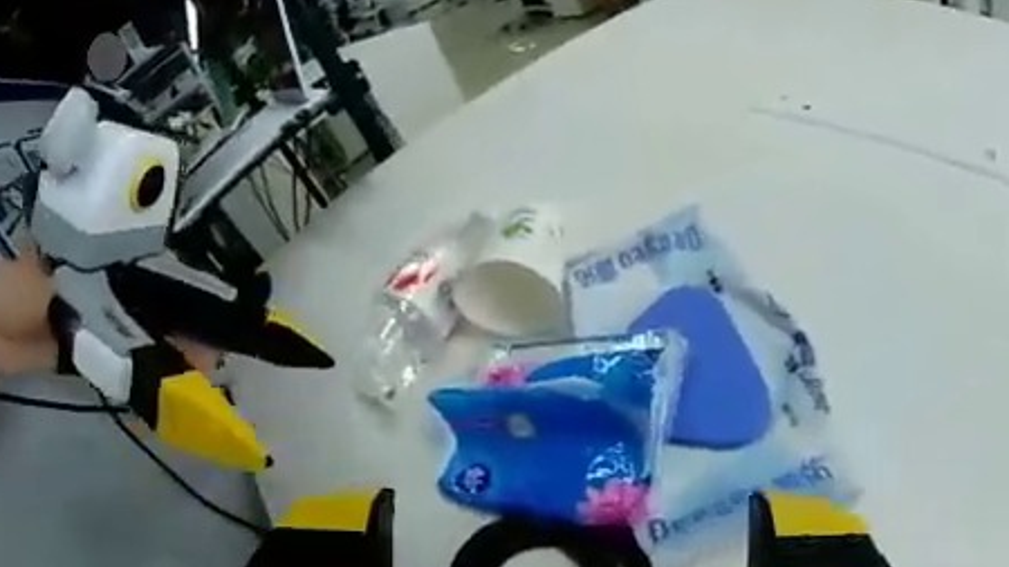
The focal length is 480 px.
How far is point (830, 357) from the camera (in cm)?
23.9
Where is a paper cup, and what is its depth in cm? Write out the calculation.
Pixel: (510, 290)
Opposite edges: (506, 214), (511, 337)
Span in pixels = sqrt((511 - 506)**2 + (337 - 214)**2) = 123 px
True span ~ 8.5 cm
Depth = focal length * true span / span in pixels = 480 * 8.5 / 123 = 33.2 cm
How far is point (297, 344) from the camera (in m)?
0.233
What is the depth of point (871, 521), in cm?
17.1
